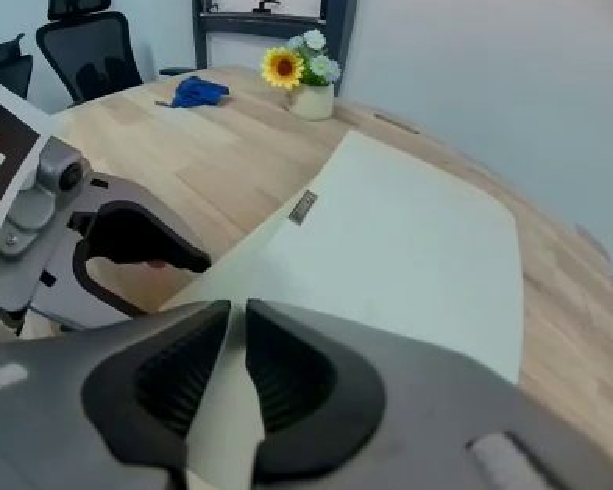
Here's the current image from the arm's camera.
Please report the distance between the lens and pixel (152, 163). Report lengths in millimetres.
308
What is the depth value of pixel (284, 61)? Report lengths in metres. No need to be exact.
0.39
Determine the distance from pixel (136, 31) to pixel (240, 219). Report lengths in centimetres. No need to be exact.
161
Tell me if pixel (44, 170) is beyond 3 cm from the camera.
yes
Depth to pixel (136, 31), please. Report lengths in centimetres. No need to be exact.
79
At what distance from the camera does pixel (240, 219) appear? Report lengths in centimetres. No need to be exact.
28
